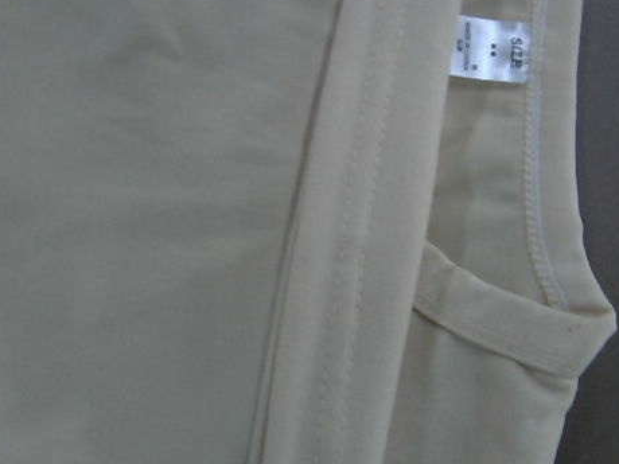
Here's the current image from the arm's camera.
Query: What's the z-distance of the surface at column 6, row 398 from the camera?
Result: 16.7 cm, roughly.
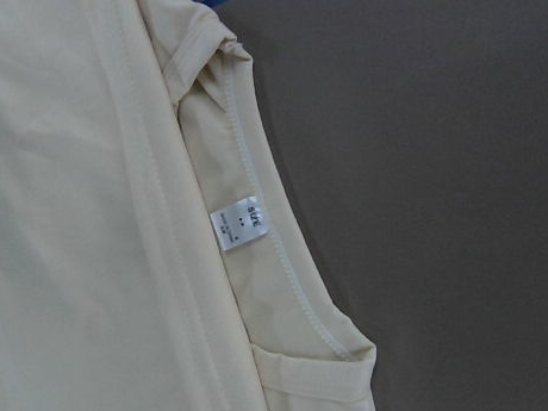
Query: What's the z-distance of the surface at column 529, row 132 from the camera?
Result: 23.5 cm, roughly.
